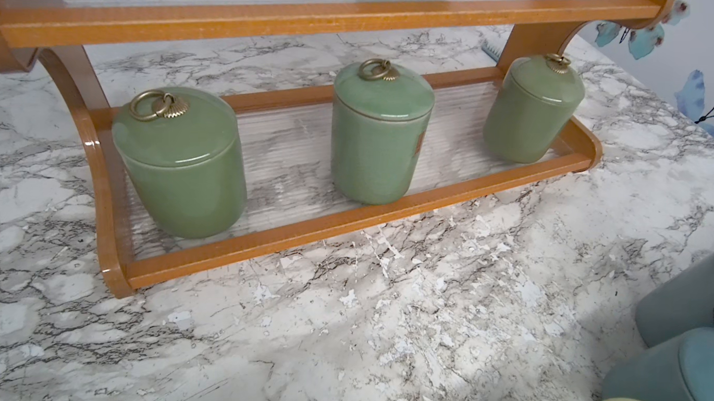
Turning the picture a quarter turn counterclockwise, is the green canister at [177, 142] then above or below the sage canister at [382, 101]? below
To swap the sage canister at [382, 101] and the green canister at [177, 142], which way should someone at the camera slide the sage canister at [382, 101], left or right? left
